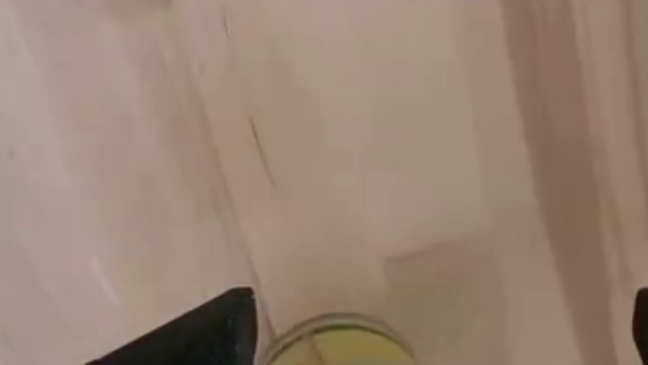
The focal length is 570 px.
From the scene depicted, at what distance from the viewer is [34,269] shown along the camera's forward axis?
0.207m

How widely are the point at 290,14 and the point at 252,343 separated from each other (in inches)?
4.98

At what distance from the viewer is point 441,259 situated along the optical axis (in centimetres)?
21.8

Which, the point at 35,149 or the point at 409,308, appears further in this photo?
the point at 409,308

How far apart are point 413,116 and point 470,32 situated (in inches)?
1.45

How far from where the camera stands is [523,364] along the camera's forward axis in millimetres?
230

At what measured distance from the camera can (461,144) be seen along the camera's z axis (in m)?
0.210

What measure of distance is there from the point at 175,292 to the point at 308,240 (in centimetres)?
5.1

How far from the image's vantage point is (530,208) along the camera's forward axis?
217mm

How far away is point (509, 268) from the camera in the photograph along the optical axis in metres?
0.221

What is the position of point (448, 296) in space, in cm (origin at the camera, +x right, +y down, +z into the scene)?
(5.0, 4.6, 22.1)

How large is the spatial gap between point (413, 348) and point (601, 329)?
0.279 feet

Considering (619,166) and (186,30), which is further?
(619,166)

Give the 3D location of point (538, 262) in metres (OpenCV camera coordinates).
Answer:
(0.088, 0.033, 0.222)

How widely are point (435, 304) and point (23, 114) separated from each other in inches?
6.26

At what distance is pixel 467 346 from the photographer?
22.6cm

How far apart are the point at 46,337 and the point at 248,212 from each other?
0.084m

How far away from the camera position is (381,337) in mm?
211

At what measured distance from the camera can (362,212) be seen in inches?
8.35

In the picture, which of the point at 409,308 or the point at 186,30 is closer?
the point at 186,30

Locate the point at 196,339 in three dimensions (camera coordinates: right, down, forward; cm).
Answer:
(-1.8, 2.3, 8.3)
